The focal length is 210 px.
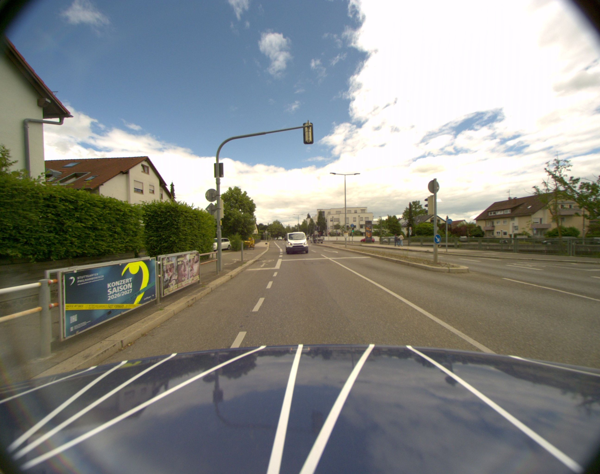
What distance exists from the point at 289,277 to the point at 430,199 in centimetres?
708

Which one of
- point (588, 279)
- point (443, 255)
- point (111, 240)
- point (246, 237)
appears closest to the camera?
point (111, 240)

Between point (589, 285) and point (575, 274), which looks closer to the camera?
point (589, 285)

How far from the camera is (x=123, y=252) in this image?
6811mm

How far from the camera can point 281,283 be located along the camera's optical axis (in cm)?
771

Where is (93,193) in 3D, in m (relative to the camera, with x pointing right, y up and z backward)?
(-20.43, 4.54, -20.76)

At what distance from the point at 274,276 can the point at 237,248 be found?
14.0 metres

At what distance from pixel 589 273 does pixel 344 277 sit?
1040cm

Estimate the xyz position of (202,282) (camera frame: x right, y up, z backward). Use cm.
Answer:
(-353, -154, -753)

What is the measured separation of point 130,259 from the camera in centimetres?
738

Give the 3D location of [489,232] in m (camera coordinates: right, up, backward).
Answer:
(51.48, 1.74, -57.49)

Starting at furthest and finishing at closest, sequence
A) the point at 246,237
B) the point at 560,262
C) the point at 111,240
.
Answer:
the point at 246,237
the point at 560,262
the point at 111,240

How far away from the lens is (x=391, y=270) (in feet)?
31.8

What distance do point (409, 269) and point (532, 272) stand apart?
4995 mm

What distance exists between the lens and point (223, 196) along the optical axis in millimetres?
27114

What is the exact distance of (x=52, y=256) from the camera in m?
4.64

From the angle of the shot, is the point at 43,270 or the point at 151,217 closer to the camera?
the point at 43,270

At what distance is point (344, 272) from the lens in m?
9.42

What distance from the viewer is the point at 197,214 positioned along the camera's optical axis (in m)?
11.0

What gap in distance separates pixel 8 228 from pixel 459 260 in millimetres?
18702

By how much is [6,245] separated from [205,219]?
811cm

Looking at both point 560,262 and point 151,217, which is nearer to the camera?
point 151,217

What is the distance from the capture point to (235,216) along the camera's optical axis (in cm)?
2568
